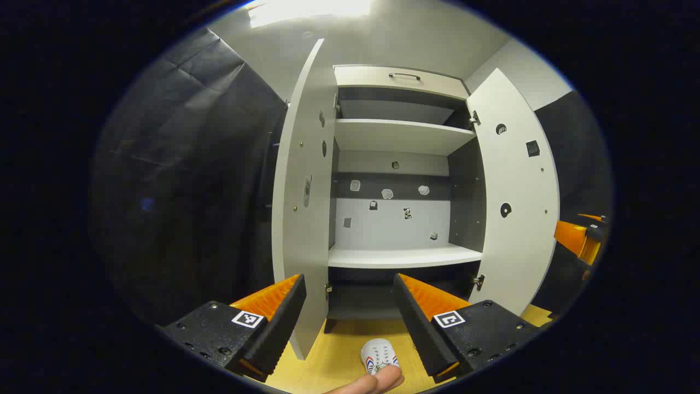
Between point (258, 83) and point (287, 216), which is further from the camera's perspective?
point (258, 83)

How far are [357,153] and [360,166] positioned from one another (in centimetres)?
6.7

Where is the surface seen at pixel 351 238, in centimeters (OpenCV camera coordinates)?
(0.6, 18.9, 69.0)

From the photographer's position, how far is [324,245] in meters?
0.375

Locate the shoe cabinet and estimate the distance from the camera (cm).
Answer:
(401, 256), 49.4 cm

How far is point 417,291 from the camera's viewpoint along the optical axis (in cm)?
10.6

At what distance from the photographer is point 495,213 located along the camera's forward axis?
348 millimetres

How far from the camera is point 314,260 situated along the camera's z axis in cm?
30.0

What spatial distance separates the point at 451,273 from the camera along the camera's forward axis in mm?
543

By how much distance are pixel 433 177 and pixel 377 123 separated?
384 millimetres

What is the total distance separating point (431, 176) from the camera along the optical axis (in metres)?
0.702

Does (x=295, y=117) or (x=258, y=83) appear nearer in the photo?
(x=295, y=117)

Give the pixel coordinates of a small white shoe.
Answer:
(378, 355)

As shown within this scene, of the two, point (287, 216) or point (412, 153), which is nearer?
point (287, 216)

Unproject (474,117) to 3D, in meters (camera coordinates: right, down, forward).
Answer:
(0.418, -0.303, 0.411)

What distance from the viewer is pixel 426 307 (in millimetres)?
83

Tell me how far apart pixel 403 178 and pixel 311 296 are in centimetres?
60.6

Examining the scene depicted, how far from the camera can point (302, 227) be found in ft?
0.782

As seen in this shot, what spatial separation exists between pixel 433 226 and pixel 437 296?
2.197ft
